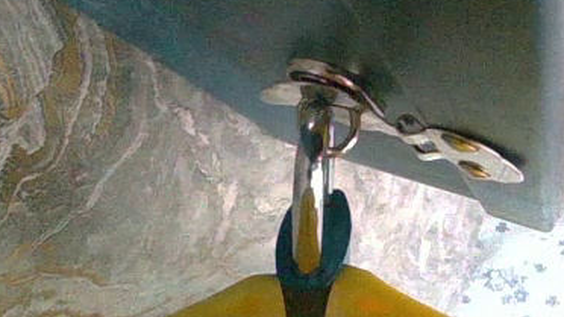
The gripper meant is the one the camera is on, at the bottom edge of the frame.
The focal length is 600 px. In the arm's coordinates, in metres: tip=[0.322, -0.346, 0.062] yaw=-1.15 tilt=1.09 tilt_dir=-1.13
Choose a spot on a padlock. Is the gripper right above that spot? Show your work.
Padlock: at (337, 235)
Spot straight below the gripper: (94, 227)
Offset right in the picture ≈ 0.009 m
Offset up in the picture ≈ 0.010 m
Picture right, in the arm's axes = (cos(yaw), sin(yaw)) = (cos(-1.15), sin(-1.15)) = (0.408, -0.913)
Picture up, in the arm's axes = (-sin(yaw), cos(yaw)) = (0.913, 0.408)
Move = offset right × picture right + offset up × picture up = 0.009 × (0.408, -0.913) + 0.010 × (0.913, 0.408) = (0.013, -0.004) m
New position = tip + move = (0.322, -0.346) + (0.013, -0.004) = (0.335, -0.350) m
Distance to move = √(0.013² + (-0.004)²) = 0.014 m
Lined up (within 0.02 m)? 0.014 < 0.02, so yes
